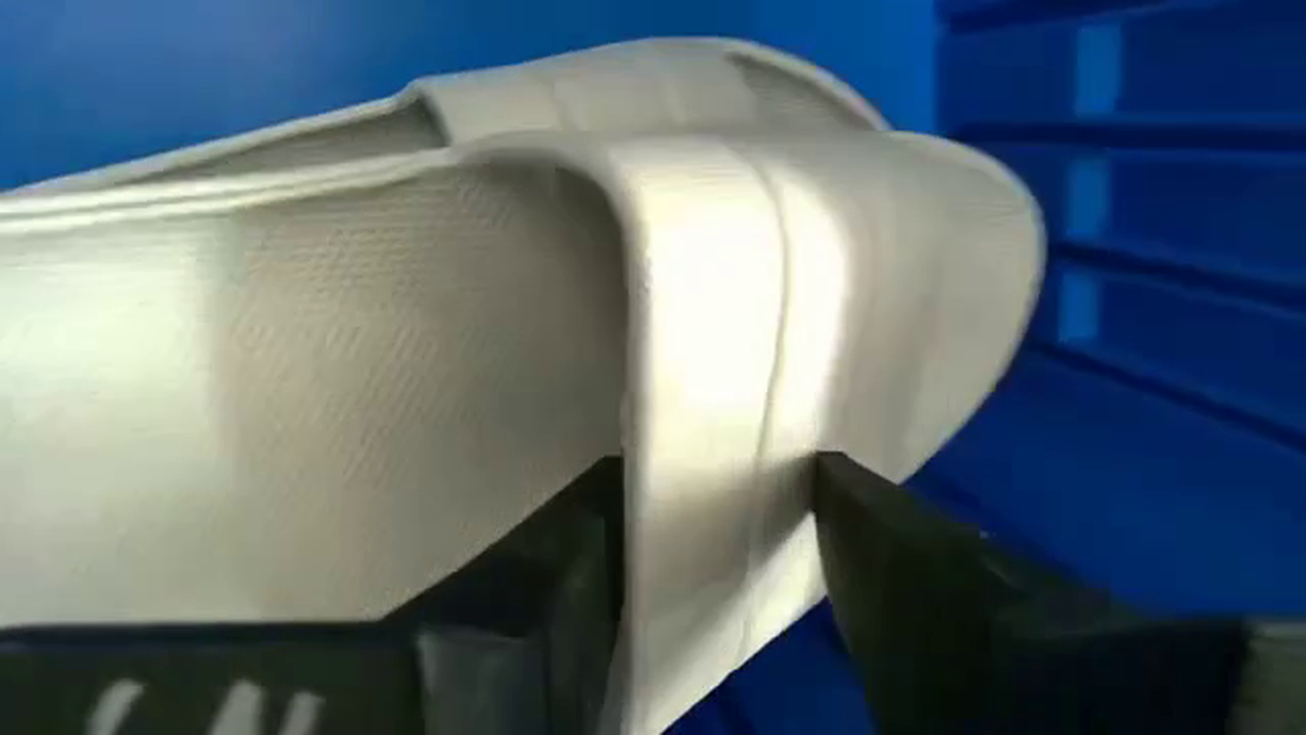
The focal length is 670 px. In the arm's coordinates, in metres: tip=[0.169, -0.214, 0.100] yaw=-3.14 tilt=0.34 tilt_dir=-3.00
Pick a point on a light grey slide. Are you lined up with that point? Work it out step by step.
Light grey slide: pixel (333, 354)
Where the gripper would land: (730, 481)
Gap right in the picture ~ -0.064 m
Gap up in the picture ~ 0.012 m
Picture right, in the arm's axes = (cos(yaw), sin(yaw)) = (cos(-3.14), sin(-3.14)) = (-1.000, -0.002)
Picture up, in the arm's axes = (-sin(yaw), cos(yaw)) = (0.002, -1.000)
Move = gap right * picture right + gap up * picture up = -0.064 * (-1.000, -0.002) + 0.012 * (0.002, -1.000) = (0.064, -0.012) m
Goal = tip + move = (0.169, -0.214) + (0.064, -0.012) = (0.233, -0.226) m
Length of the move = sqrt(0.064**2 + (-0.012)**2) = 0.065 m
Lined up (within 0.02 m)? 0.065 >= 0.02, so no
